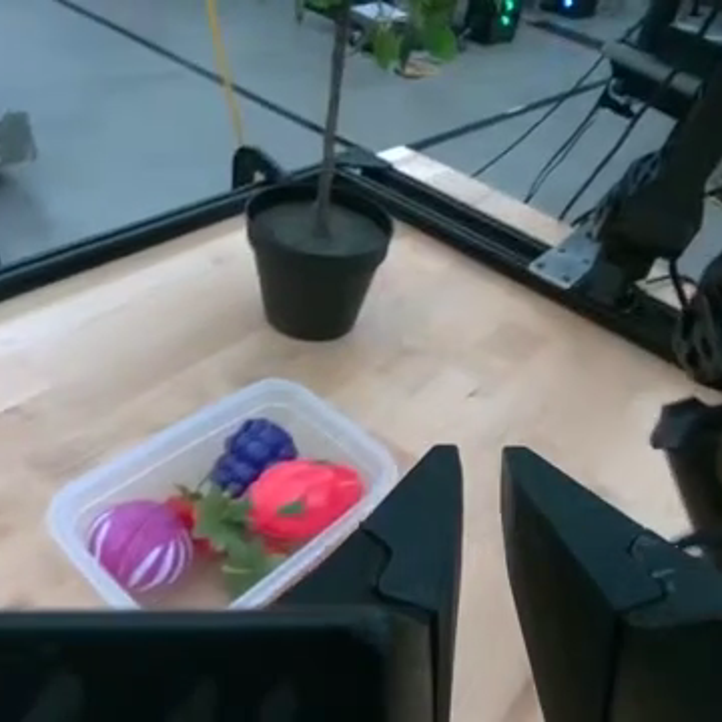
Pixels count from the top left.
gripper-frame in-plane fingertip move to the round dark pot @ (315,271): 10 centimeters left / 5 centimeters down.
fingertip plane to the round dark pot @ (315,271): 41 centimeters.
